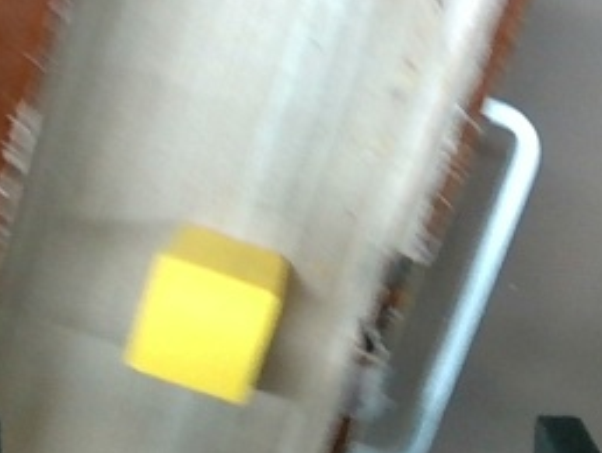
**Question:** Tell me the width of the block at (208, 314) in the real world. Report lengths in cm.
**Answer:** Approximately 5 cm.

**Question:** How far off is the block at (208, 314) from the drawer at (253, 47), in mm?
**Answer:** Approximately 112 mm.

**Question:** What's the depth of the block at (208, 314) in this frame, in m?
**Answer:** Approximately 0.35 m.

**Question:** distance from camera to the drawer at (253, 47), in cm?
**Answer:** Approximately 39 cm.

